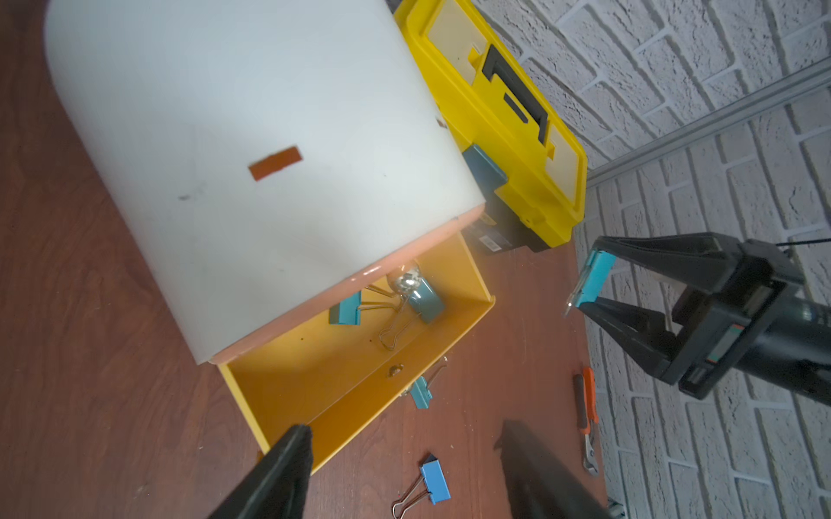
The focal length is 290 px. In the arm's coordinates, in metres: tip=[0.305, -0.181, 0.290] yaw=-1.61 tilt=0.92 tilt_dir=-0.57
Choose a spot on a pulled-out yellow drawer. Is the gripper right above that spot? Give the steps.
Pulled-out yellow drawer: at (316, 379)
Going straight down, the gripper lands at: (287, 388)
Gap right in the picture ≈ 0.023 m
Gap up in the picture ≈ 0.005 m
Picture right, in the arm's axes = (cos(yaw), sin(yaw)) = (cos(-1.61), sin(-1.61)) = (-0.039, -0.999)
Picture up, in the arm's axes = (-sin(yaw), cos(yaw)) = (0.999, -0.039)
Move = gap right × picture right + gap up × picture up = 0.023 × (-0.039, -0.999) + 0.005 × (0.999, -0.039) = (0.004, -0.023) m
Target = tip + move = (0.305, -0.181) + (0.004, -0.023) = (0.309, -0.204) m
Distance to move = √(0.004² + (-0.023)²) = 0.023 m
Lined up (within 0.02 m)? 0.023 ≥ 0.02, so no
